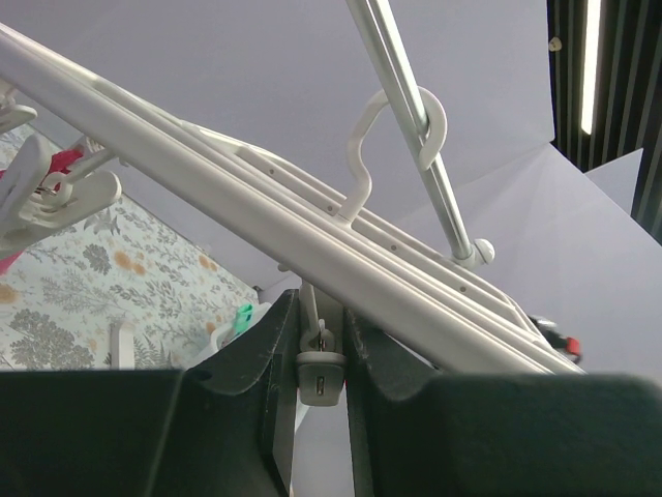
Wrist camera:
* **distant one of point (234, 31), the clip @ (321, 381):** Point (234, 31).
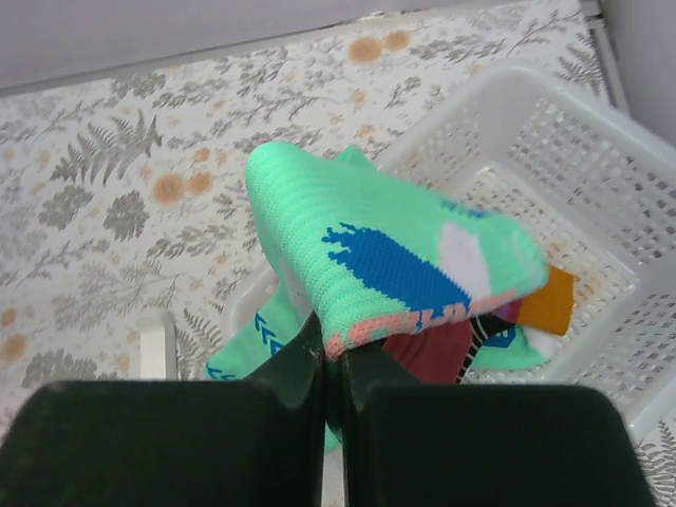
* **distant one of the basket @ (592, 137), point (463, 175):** Point (463, 175).
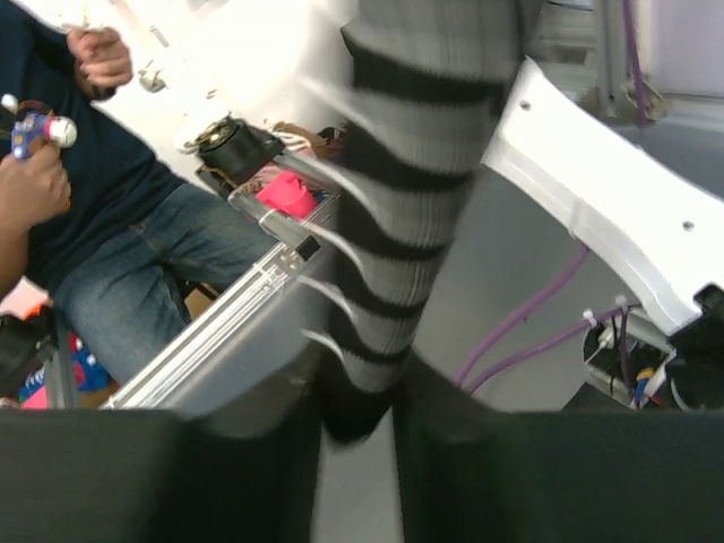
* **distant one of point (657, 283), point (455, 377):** Point (455, 377).
